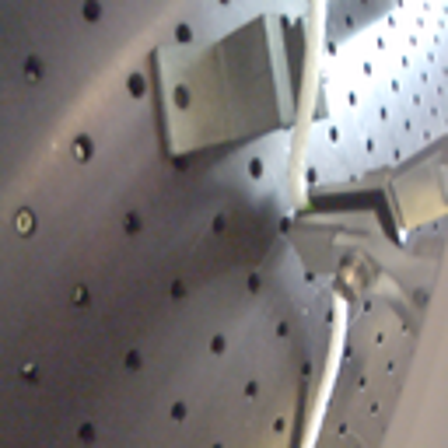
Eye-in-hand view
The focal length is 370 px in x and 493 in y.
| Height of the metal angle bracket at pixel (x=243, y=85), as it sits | 29 mm |
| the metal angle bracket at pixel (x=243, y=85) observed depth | 126 mm |
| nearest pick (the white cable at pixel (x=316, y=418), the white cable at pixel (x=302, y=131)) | The white cable at pixel (x=302, y=131) |
